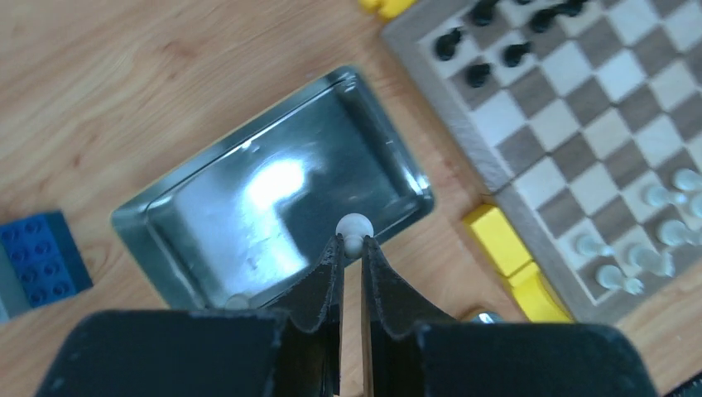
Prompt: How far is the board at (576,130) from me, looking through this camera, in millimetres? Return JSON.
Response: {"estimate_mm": 262}

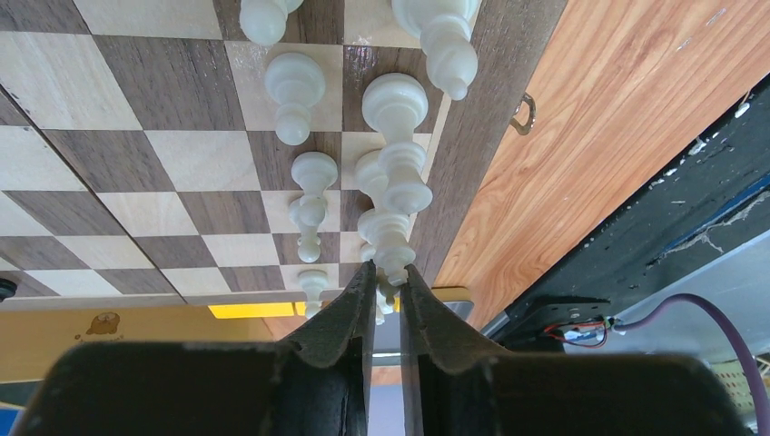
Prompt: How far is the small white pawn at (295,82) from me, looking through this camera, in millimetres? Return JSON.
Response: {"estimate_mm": 99}

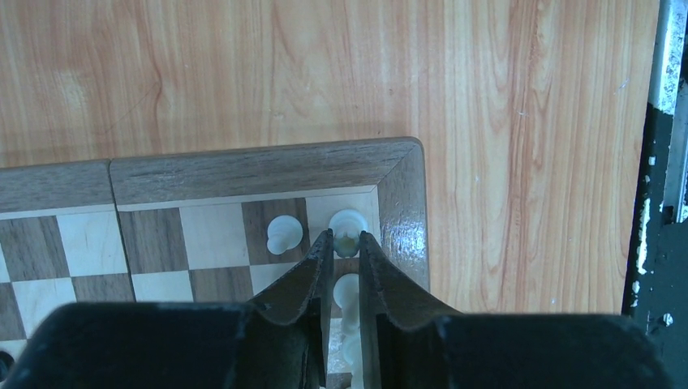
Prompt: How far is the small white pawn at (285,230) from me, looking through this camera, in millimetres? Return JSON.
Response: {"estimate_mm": 160}

